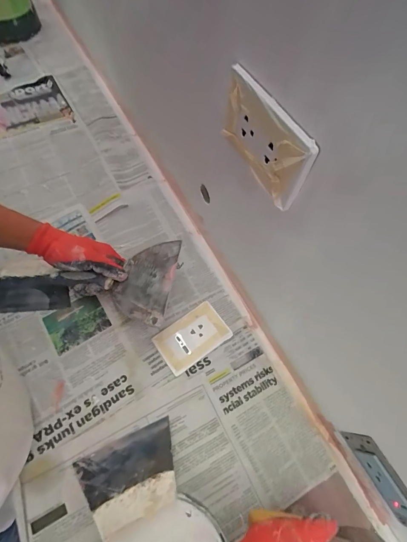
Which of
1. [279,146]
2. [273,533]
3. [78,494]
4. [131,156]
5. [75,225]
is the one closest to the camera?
[279,146]

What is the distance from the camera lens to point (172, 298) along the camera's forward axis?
51.8 centimetres

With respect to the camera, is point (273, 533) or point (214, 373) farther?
point (214, 373)

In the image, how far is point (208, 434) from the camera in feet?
1.399

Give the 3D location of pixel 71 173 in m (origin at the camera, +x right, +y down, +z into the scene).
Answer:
(-0.285, -0.211, 0.615)

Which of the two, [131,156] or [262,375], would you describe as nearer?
[262,375]

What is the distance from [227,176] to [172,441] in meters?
0.387

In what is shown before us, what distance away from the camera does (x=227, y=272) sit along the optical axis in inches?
20.73

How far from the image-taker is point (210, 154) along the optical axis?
0.393m

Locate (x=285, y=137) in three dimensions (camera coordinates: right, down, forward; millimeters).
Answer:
(67, -109, 232)

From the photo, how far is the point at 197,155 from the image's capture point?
0.431m

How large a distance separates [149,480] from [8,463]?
175mm

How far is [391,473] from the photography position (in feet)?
1.079

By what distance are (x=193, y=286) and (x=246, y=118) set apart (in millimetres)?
320

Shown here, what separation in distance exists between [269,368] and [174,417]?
0.558 feet

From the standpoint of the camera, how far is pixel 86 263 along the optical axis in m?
0.429

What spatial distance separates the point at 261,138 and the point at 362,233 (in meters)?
0.143

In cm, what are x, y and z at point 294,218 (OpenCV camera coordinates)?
(10.0, -5.7, 31.0)

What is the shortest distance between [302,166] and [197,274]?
343mm

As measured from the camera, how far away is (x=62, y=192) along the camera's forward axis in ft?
1.974

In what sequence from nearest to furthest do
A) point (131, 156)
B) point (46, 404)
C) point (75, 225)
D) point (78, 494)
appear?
point (78, 494) < point (46, 404) < point (75, 225) < point (131, 156)

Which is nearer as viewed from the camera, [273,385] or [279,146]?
[279,146]

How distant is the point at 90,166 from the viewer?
2.065 feet
